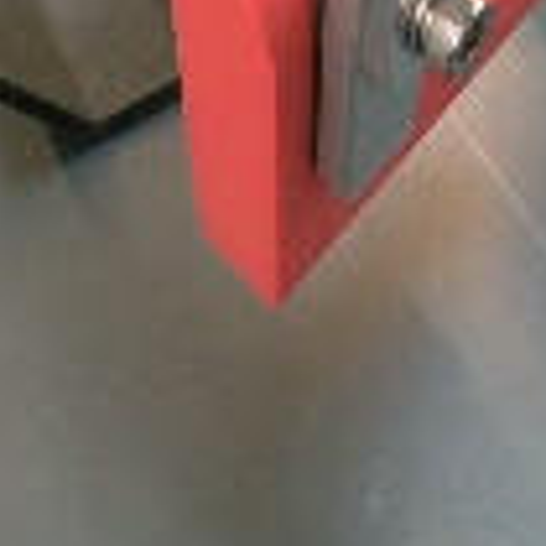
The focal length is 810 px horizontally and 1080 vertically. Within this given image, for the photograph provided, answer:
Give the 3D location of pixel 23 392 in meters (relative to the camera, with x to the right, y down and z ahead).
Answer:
(-0.067, 0.024, 0.218)

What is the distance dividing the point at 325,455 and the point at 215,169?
77 millimetres

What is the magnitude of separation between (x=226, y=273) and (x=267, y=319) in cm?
1.7

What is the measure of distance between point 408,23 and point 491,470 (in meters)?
0.116

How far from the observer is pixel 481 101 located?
10.20 inches

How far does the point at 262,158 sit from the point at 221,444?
3.33 inches

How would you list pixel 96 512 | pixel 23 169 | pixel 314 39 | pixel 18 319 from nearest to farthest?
1. pixel 314 39
2. pixel 96 512
3. pixel 18 319
4. pixel 23 169

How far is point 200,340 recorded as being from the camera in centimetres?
22.3

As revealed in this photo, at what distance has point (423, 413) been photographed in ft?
0.701

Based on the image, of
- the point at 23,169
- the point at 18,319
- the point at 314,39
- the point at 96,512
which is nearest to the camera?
the point at 314,39

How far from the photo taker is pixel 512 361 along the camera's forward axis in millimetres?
220

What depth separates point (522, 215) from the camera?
0.240 m

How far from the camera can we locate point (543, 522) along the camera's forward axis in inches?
7.90

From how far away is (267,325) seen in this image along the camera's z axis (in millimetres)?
225

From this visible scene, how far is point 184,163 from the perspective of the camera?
0.250 meters

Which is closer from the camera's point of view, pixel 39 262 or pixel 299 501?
pixel 299 501

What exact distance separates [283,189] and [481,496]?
0.093m

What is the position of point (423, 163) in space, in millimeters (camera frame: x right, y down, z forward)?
(46, -25, 249)

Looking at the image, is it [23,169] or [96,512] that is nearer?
[96,512]

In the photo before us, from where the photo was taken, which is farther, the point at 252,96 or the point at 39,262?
the point at 39,262

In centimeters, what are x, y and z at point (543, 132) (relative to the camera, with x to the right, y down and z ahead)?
(8.4, -3.3, 25.3)

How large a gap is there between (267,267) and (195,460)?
0.207 feet

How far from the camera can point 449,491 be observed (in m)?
0.204
